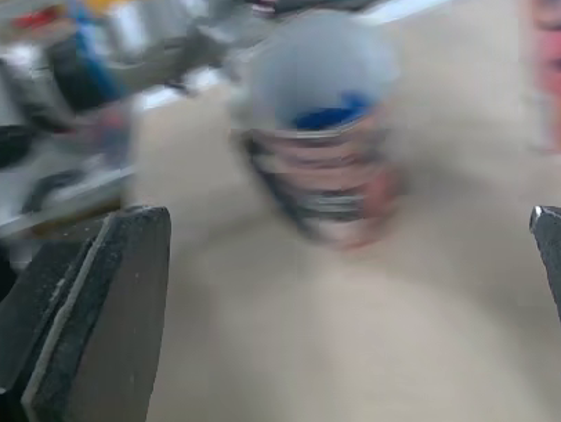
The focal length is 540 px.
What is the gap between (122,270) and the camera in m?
0.07

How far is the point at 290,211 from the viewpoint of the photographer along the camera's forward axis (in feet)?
1.11

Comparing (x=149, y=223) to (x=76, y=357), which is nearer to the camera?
(x=76, y=357)

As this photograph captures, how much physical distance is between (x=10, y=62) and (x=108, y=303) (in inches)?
14.05

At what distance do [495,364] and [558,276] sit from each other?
0.16 metres

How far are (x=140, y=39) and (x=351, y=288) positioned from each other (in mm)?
209

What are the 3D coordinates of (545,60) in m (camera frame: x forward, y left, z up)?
(0.316, -0.160, 0.091)

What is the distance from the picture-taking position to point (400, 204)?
1.155 ft

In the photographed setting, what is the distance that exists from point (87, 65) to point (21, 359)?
13.22 inches

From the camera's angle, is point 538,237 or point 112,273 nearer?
point 112,273

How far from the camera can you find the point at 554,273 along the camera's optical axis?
0.10 meters

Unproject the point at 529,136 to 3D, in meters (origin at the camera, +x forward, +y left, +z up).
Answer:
(0.372, -0.176, 0.053)

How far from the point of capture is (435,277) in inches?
11.43

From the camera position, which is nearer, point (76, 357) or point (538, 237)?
point (76, 357)

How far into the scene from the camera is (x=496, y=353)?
0.789 ft

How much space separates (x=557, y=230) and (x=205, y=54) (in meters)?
0.30

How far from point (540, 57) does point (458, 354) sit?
7.48 inches

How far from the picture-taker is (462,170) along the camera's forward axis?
0.36 m

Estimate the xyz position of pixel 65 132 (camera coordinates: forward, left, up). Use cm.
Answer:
(39.0, 15.4, 5.7)

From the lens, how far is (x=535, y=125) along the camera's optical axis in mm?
381

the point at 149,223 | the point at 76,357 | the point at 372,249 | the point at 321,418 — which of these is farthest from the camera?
the point at 372,249

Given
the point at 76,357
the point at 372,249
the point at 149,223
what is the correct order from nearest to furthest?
the point at 76,357 → the point at 149,223 → the point at 372,249

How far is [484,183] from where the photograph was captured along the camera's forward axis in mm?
344
